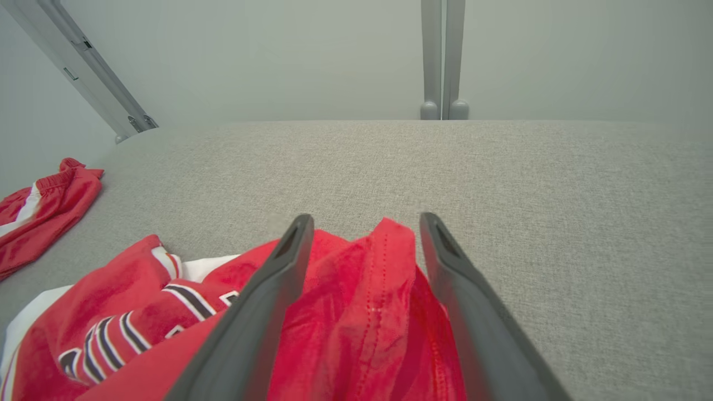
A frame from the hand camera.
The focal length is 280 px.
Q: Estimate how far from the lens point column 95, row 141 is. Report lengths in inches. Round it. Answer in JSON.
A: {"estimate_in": 31}
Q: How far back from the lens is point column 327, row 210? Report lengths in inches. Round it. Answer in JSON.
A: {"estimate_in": 11}
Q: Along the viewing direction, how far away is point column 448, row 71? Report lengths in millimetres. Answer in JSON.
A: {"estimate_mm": 566}
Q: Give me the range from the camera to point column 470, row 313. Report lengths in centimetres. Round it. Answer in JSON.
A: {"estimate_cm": 7}
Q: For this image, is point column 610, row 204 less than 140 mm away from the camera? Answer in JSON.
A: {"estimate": false}
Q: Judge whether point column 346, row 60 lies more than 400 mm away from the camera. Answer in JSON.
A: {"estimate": true}
